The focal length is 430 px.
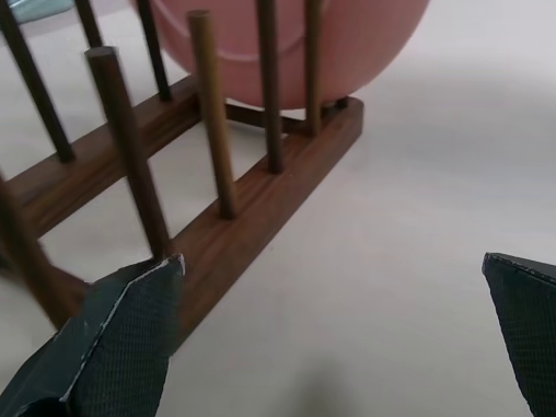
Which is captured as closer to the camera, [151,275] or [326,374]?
[151,275]

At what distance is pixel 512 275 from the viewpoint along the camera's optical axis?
8.8 cm

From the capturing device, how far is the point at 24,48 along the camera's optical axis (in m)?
0.197

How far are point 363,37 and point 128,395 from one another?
177 millimetres

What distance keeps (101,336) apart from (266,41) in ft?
0.441

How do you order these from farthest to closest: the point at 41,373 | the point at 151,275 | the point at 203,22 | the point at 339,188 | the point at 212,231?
the point at 339,188 > the point at 212,231 > the point at 203,22 > the point at 151,275 > the point at 41,373

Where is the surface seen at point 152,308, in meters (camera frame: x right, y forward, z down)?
(-0.024, 0.084, 0.020)

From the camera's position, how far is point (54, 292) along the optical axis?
11.3cm

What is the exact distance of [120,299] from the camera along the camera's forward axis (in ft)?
0.235

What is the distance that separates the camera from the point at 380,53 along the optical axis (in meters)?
0.205

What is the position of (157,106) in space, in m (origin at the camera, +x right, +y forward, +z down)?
(-0.072, 0.263, -0.061)

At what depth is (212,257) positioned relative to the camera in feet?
0.529

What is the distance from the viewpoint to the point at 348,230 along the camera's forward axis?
7.97 inches

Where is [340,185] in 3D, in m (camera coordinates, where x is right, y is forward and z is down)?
(0.034, 0.231, -0.012)

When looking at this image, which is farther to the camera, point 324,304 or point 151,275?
point 324,304

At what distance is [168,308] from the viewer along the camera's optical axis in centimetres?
9.3

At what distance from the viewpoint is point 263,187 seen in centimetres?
19.3

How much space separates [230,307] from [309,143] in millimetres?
94

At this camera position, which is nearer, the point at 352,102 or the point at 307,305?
the point at 307,305

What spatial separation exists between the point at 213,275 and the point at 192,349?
0.028 metres

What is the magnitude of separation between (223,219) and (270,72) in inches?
2.44

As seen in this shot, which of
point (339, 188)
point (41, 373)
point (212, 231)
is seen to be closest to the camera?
point (41, 373)
